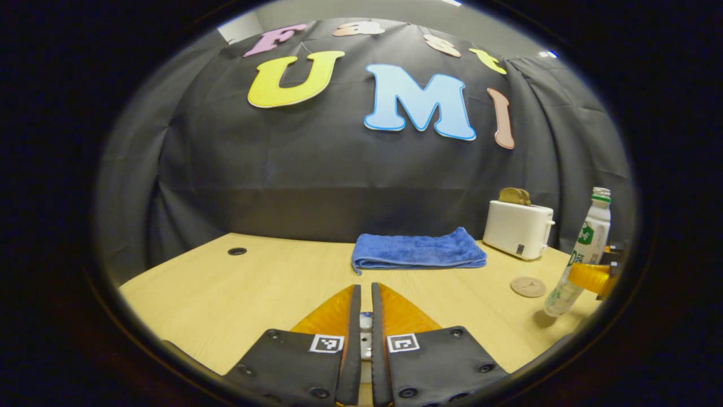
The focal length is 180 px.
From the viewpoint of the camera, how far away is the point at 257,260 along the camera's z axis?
39.3 centimetres

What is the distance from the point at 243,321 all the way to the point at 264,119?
594 mm

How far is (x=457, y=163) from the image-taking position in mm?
511

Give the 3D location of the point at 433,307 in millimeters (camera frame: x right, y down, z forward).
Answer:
(119, 190, 245)

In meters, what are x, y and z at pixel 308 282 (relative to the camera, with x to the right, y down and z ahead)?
(-0.110, 0.172, 0.326)

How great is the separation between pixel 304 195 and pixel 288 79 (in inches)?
18.53

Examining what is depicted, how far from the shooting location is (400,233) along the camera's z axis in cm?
55.9

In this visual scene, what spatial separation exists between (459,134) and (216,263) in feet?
2.768

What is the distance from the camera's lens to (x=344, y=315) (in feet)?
0.282

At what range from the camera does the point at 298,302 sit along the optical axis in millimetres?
254

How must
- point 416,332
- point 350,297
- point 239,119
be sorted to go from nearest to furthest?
point 416,332 → point 350,297 → point 239,119

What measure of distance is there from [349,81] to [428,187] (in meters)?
0.472

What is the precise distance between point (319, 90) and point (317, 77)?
0.254 feet

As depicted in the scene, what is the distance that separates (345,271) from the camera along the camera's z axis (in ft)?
1.258

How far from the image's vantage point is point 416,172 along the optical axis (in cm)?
51.1

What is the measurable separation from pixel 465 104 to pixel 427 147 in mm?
286

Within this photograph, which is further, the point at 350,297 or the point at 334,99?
the point at 334,99

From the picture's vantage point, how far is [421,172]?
512mm

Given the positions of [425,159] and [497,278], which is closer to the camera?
[497,278]

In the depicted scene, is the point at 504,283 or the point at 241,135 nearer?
the point at 504,283

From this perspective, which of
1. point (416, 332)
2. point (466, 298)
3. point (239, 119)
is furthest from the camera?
point (239, 119)

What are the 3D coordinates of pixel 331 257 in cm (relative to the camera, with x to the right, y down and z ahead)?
(-8.4, 15.0, 45.9)

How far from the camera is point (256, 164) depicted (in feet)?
1.544
